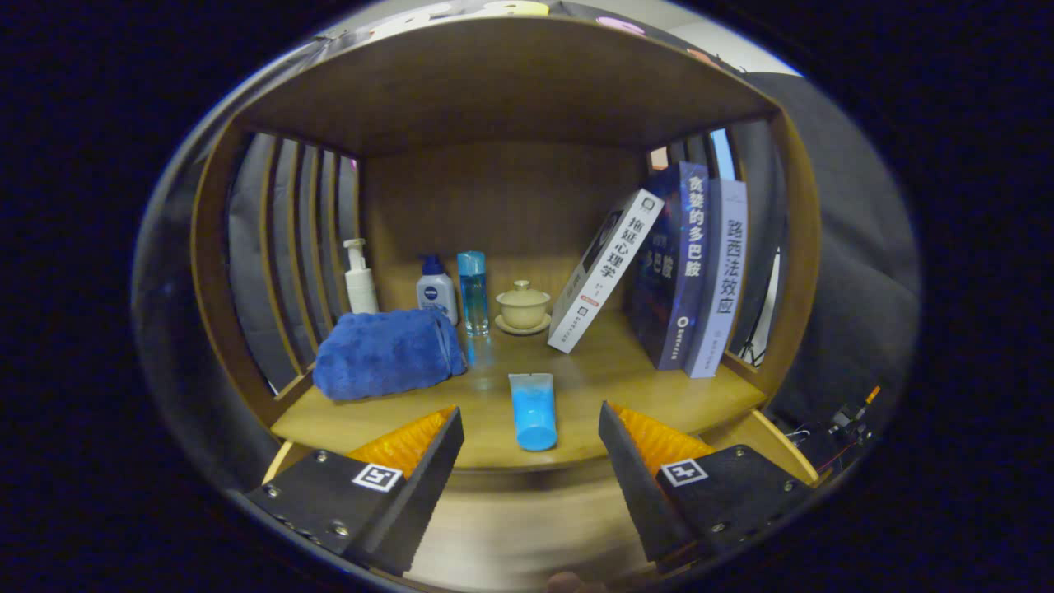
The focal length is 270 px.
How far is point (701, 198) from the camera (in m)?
0.216
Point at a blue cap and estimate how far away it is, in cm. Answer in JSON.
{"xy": [433, 266], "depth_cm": 39.8}
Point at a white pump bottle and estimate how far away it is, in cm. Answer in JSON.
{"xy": [359, 281], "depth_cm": 34.8}
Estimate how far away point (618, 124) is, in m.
0.295
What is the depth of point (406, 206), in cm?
39.7
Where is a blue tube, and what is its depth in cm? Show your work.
Position in the image: (532, 410)
Edges: (513, 413), (555, 410)
Size in pixels = √((555 - 513)² + (413 - 410)²) = 42 px
True size ≈ 3.2 cm
Depth = focal length · true size / size in pixels = 270 · 3.2 / 42 = 20.6 cm
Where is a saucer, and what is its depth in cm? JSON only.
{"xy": [529, 331], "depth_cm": 39.3}
